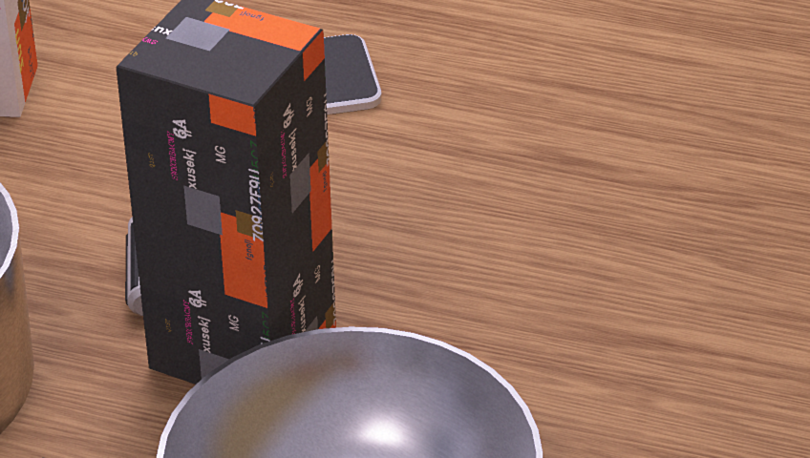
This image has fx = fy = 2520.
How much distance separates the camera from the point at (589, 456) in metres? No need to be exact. Roughly 1.3 m.
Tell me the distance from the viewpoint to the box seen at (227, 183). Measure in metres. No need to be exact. Around 1.2 m.
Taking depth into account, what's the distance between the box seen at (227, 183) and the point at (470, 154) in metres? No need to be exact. The distance is about 0.3 m.
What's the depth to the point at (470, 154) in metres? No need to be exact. Maybe 1.5 m.
